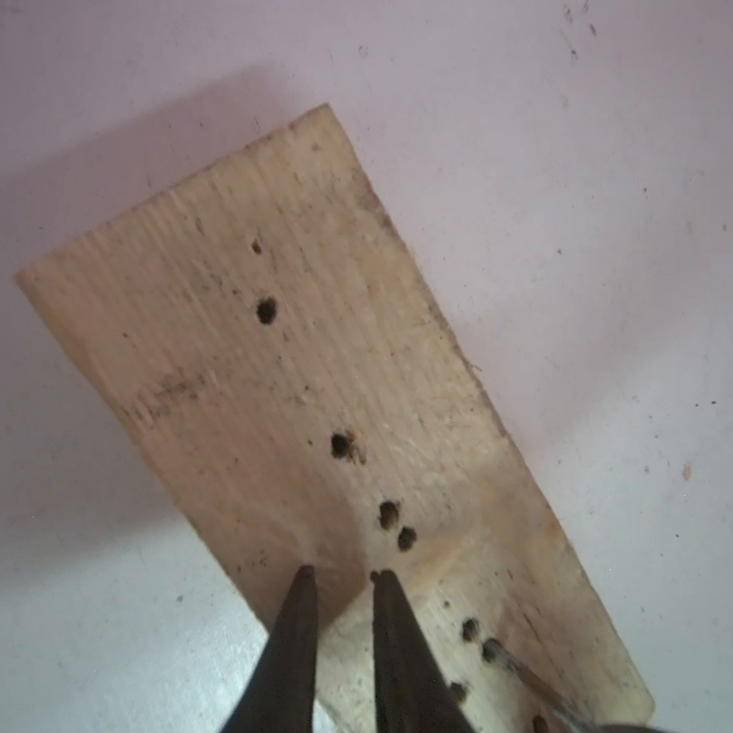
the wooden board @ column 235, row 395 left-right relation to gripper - Left.
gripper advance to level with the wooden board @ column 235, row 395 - 20 millimetres.
